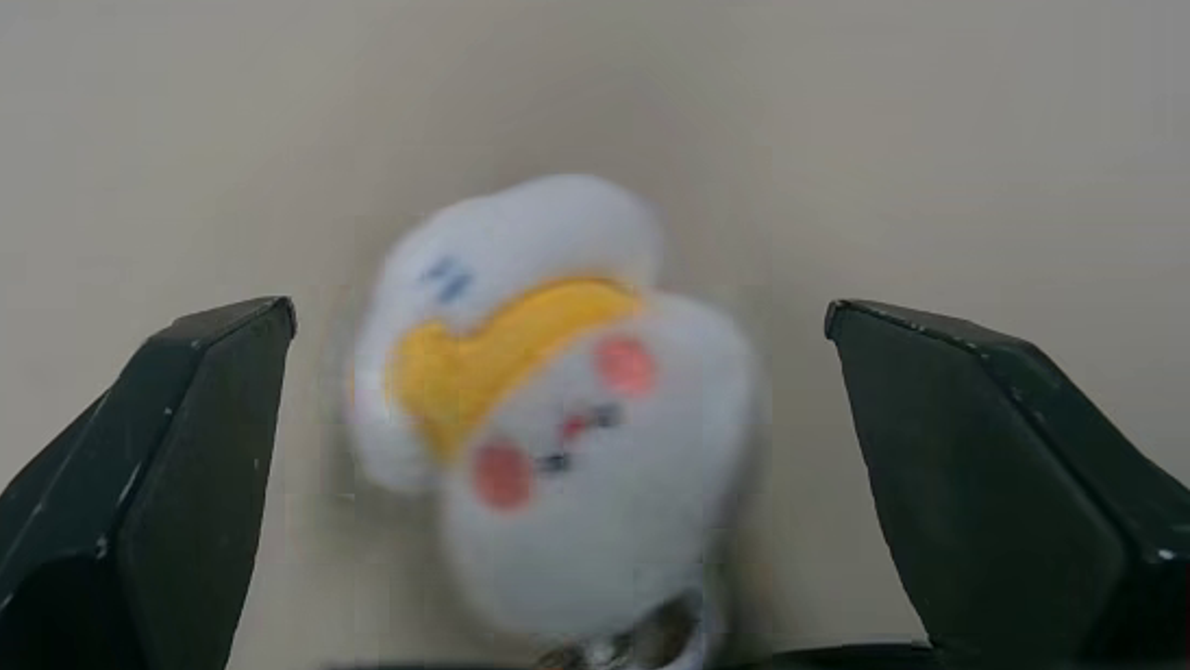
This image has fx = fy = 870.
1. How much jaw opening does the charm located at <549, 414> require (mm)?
~51 millimeters
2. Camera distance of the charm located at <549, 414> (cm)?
~10.8 centimeters
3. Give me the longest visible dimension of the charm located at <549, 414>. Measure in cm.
~7.2 centimeters
